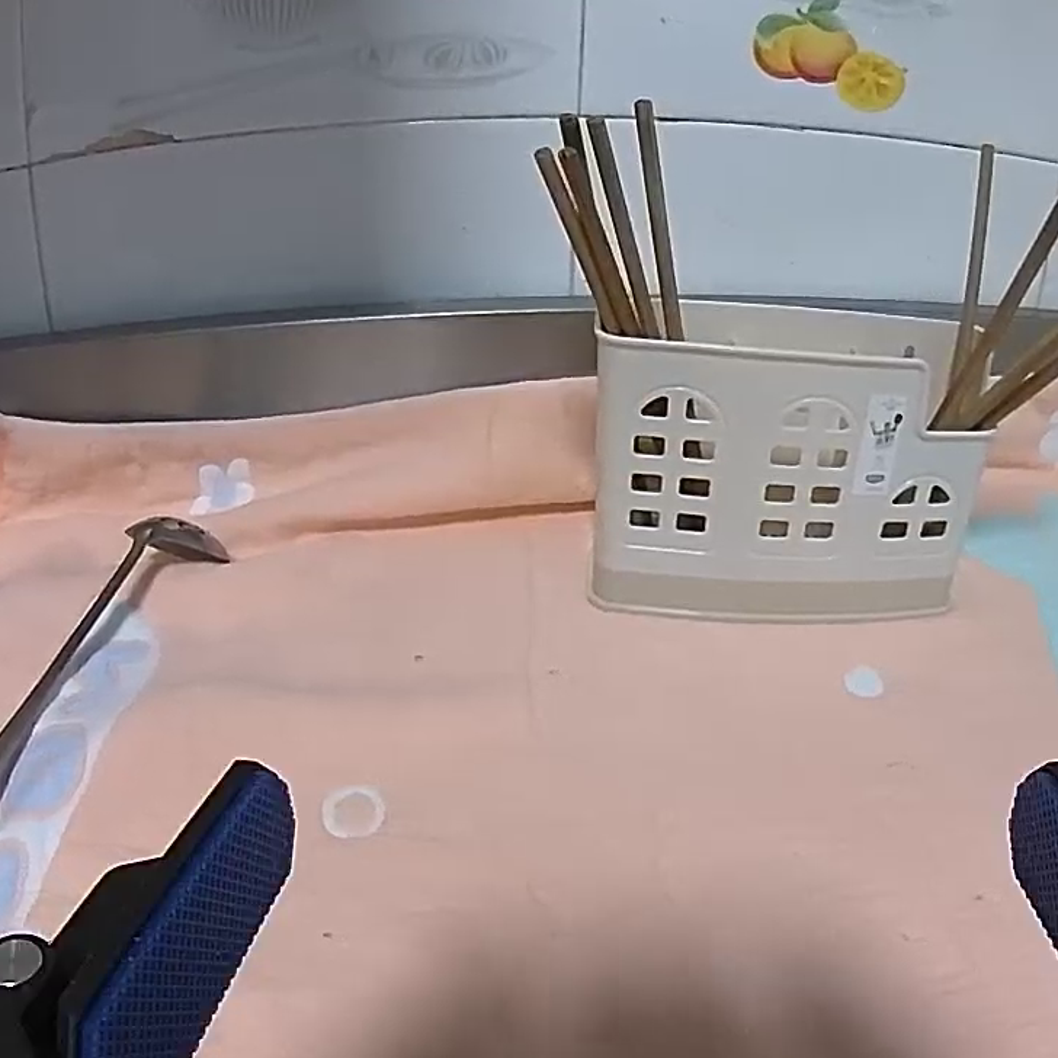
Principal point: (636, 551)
(1) Find the long metal ladle in the camera frame (x right, y down, z forward) and report its coordinates in meters.
Solution: (-0.253, 0.008, 0.415)
